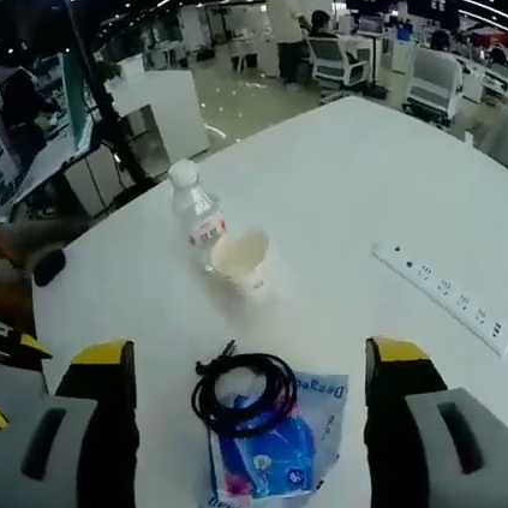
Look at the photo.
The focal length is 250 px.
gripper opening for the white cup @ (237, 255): 6.3 cm.
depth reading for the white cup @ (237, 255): 29.8 cm.
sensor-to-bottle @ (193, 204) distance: 29.4 cm.
